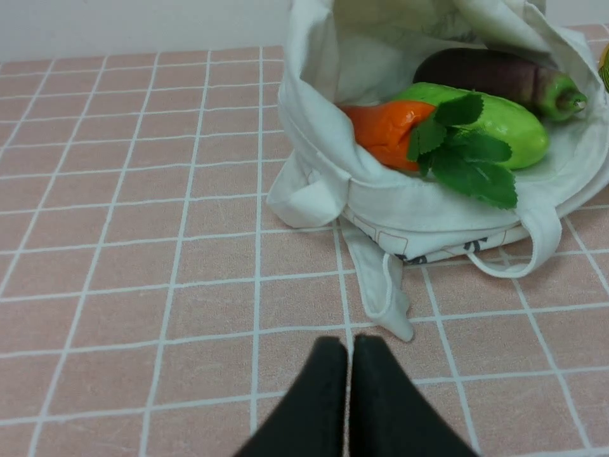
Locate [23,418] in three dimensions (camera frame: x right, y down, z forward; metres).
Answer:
(-0.128, 0.087, 0.270)

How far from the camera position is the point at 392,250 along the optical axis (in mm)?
300

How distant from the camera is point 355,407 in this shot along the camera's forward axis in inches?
3.96

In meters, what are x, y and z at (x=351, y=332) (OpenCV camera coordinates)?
(0.024, 0.054, 0.295)

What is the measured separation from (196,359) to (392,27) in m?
0.241

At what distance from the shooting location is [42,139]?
0.449 meters

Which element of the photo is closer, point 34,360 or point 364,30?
point 34,360

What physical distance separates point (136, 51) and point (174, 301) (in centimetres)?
32.4

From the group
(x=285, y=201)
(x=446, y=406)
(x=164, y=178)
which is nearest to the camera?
(x=446, y=406)

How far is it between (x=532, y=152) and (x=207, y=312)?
8.23 inches

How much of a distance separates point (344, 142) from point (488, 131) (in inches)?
4.41

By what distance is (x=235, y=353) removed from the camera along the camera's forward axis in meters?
0.289

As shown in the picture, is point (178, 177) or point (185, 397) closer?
point (185, 397)

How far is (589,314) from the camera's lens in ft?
0.965

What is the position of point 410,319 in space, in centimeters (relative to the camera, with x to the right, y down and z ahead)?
(5.6, 4.8, 29.9)

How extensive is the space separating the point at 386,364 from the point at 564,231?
0.282 meters

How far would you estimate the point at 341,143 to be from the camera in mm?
275

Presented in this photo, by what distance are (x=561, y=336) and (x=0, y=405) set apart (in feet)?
0.897

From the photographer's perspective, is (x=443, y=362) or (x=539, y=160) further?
(x=539, y=160)

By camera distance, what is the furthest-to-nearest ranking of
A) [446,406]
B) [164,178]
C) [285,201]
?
[164,178] > [285,201] > [446,406]

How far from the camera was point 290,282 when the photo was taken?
323 mm

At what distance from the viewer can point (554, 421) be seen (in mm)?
250

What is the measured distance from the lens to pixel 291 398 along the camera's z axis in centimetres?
8.9
